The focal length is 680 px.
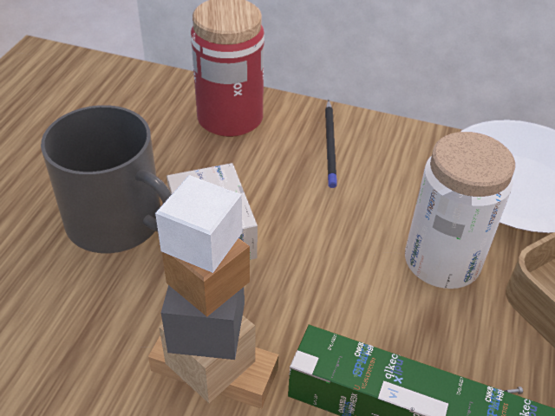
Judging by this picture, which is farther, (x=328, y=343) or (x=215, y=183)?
(x=215, y=183)

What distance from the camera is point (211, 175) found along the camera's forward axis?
2.054 ft

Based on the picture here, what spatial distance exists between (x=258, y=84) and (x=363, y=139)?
5.08 inches

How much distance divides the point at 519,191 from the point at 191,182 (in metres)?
0.40

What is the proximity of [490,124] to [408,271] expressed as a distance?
0.21 m

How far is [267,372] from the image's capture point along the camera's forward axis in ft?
1.68

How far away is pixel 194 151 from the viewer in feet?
2.35

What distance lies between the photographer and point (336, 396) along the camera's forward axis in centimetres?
49.3

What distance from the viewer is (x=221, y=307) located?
0.44 meters

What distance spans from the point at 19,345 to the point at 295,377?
226 mm

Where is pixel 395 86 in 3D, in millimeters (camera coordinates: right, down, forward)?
(189, -196, 1101)

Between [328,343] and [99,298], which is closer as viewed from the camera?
[328,343]

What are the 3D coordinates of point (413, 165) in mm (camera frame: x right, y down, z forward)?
(141, -44, 709)

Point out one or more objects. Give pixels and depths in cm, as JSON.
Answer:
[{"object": "mug", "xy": [108, 195], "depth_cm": 56.7}, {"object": "pen", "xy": [330, 146], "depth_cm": 71.3}]

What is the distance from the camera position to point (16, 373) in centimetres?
53.0

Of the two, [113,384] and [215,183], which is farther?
[215,183]

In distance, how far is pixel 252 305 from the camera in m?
0.58

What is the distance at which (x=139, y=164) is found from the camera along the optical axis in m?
0.57
